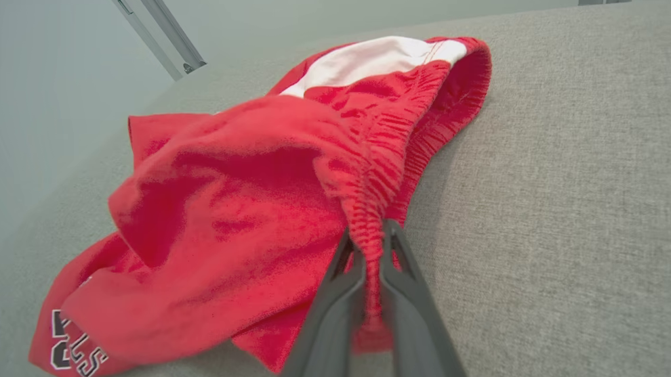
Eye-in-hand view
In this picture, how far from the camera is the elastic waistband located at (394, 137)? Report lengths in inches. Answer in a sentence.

From the look of it, the elastic waistband located at (394, 137) is 5.7 inches from the camera.

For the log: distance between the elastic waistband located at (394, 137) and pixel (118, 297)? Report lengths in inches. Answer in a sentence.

The real-world distance between the elastic waistband located at (394, 137) and pixel (118, 297) is approximately 5.8 inches.

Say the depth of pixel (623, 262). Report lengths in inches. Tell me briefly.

The picture puts pixel (623, 262) at a depth of 4.8 inches.

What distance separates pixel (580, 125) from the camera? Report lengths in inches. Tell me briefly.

The camera is separated from pixel (580, 125) by 6.9 inches.

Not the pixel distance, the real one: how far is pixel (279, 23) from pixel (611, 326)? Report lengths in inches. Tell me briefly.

From pixel (279, 23) to pixel (611, 326) it is 33.8 inches.

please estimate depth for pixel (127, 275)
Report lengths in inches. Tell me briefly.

Measured from the camera, pixel (127, 275) is 6.8 inches away.

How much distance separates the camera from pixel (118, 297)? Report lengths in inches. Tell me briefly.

Pixel (118, 297) has a depth from the camera of 6.3 inches.

